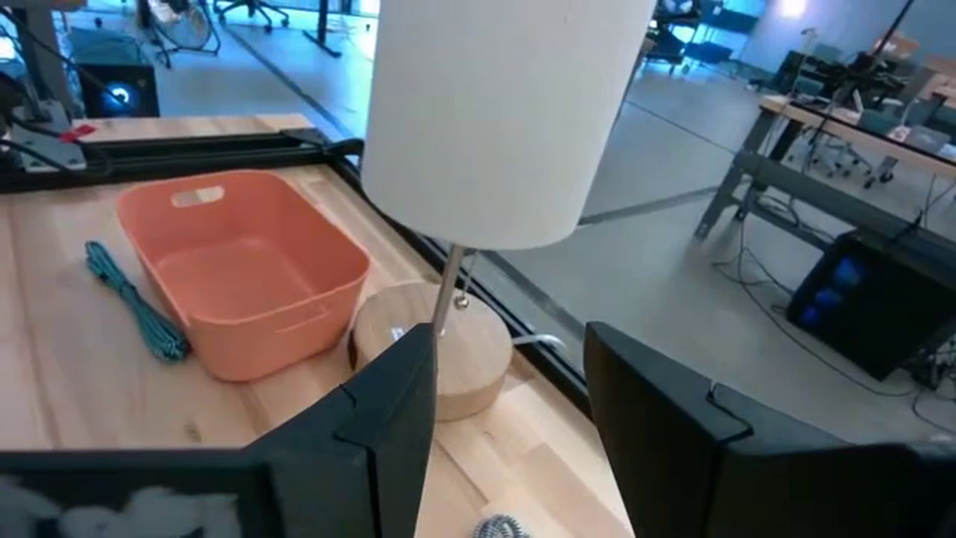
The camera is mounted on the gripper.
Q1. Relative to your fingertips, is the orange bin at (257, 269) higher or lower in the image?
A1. higher

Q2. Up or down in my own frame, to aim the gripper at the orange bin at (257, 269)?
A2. down

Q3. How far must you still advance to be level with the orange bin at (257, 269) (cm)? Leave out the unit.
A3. 35.3

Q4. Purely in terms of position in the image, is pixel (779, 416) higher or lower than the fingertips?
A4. lower

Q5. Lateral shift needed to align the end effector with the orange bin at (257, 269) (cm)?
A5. left 22.8

